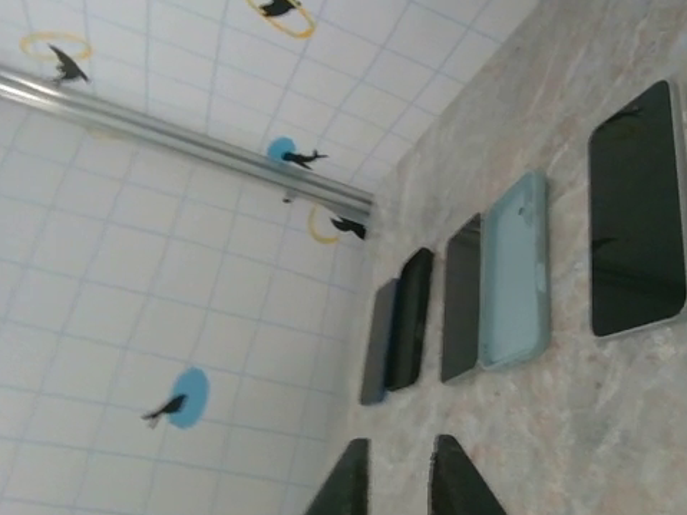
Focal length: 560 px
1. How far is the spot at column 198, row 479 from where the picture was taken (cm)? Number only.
77.4
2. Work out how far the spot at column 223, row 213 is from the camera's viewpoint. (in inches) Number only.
35.7
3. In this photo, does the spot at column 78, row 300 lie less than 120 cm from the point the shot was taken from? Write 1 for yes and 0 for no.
1
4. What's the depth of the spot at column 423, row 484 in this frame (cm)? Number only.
46.9
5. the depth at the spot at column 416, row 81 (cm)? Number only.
69.7
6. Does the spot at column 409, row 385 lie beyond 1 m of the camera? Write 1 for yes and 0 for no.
0
